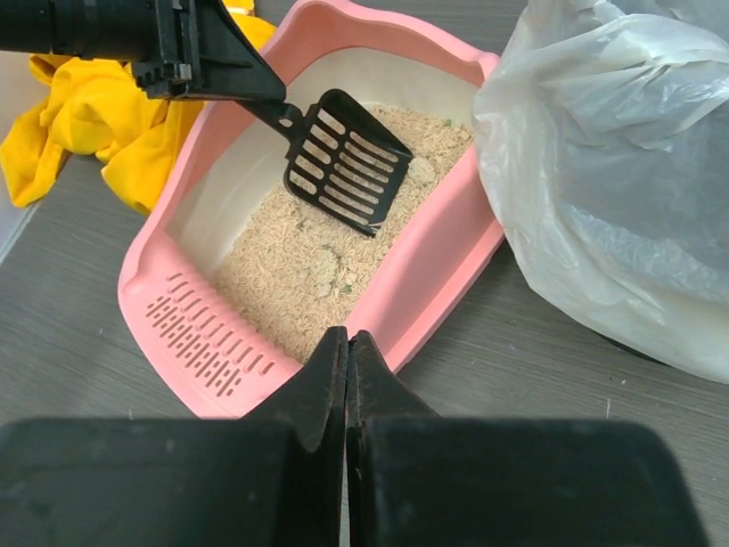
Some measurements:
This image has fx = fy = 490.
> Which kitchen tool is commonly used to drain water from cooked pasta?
A colander
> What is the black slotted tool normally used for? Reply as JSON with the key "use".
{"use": "scooping and sifting clumps out of litter"}
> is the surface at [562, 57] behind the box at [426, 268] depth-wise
no
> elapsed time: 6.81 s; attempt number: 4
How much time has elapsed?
6.81 s
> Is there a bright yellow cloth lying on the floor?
Yes, there is a bright yellow cloth on the floor.
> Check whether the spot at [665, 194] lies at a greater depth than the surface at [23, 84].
no
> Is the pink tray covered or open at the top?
The pink tray is open at the top.
